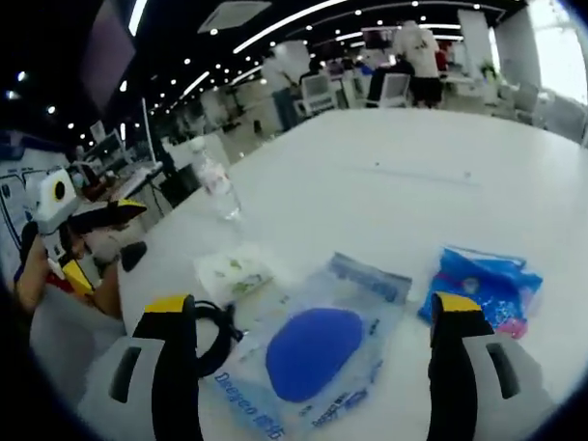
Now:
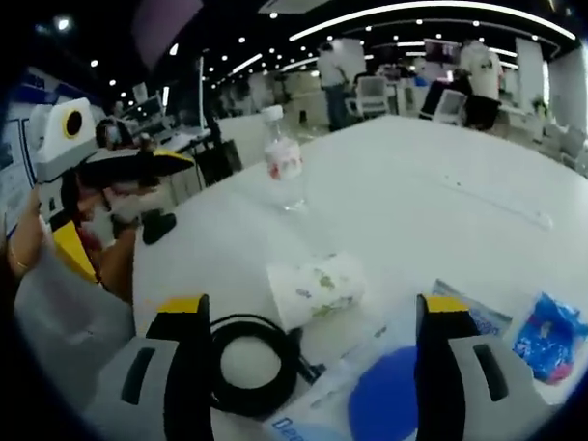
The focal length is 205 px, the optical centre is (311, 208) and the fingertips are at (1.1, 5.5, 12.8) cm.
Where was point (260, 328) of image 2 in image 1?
[207, 310]
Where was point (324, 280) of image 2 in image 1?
[233, 262]
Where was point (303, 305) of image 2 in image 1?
[221, 283]
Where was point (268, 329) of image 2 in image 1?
[212, 309]
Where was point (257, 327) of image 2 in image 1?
[206, 310]
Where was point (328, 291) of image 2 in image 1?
[238, 271]
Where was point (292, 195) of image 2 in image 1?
[227, 207]
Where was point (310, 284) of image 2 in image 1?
[224, 267]
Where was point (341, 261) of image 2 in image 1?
[246, 249]
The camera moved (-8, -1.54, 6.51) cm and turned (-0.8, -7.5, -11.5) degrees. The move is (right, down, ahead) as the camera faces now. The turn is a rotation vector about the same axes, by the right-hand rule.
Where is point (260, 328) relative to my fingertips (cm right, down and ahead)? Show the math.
Same point in image 1: (207, 310)
Lens distortion: noticeable, but triangulation still works here
Without the rotation = (207, 310) rotated by (0.8, 7.5, 11.5) degrees = (223, 282)
Disparity in y = 282 - 328 = -46 px
Pixels from centre = 282 - 208 = 74 px
Depth = (focal length * move down - pixels from centre * move ahead) / disparity = (205 * (-1.54) - 74 * 6.51) / (-46) = (-315.7 - 481.74) / (-46) = -797.44 / (-46) = 17.3 cm
Right of the camera: about -5.0 cm
Down from the camera: about 11.9 cm
Offset = (right, down, depth) - fingertips = (-5.0, 11.9, 17.3) - (1.1, 5.5, 12.8) = (-6.1, 6.4, 4.5) cm
Would the fingertips close on that exact spot? no
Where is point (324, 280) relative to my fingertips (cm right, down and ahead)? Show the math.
Same point in image 1: (233, 262)
Lens distortion: too large to triangulate
Estimated depth: about 16.0 cm
Right of the camera: about 1.1 cm
Down from the camera: about 5.9 cm
Offset = (right, down, depth) - fingertips = (1.1, 5.9, 16.0) - (1.1, 5.5, 12.8) = (0.0, 0.4, 3.2) cm
Would the fingertips close on that exact spot? no
